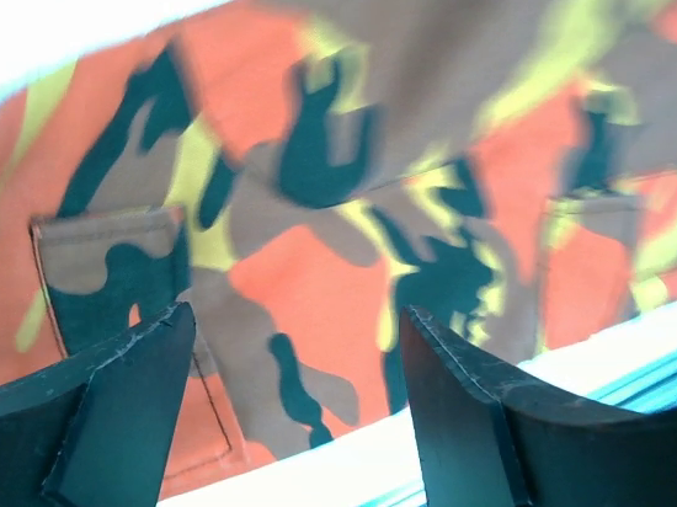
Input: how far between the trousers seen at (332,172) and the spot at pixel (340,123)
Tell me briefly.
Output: Around 22mm, point to point.
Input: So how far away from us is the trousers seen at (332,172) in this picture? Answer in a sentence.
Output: I'd say 220mm.
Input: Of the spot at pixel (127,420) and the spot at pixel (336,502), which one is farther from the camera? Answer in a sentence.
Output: The spot at pixel (336,502) is the farther one.
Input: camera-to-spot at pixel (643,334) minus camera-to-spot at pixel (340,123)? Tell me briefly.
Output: 159mm more distance.
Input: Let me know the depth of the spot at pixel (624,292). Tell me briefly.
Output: Depth: 323mm.
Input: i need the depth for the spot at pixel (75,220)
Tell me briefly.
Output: Depth: 175mm.
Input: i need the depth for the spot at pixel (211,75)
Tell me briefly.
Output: Looks like 189mm.
